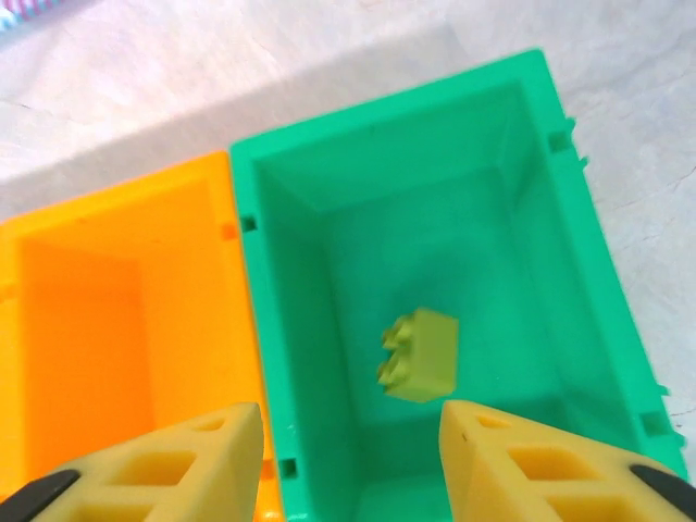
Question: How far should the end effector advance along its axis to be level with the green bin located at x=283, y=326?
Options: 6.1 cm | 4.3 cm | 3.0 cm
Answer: 6.1 cm

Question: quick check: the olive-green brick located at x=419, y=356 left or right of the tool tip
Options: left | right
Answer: right

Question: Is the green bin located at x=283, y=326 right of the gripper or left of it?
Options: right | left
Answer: left

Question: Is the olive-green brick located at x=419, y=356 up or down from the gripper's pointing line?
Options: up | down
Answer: down

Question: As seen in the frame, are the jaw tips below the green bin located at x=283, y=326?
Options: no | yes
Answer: yes

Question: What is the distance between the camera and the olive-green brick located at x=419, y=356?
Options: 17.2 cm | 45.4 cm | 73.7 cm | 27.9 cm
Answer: 17.2 cm

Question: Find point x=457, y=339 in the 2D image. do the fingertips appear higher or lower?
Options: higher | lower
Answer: lower

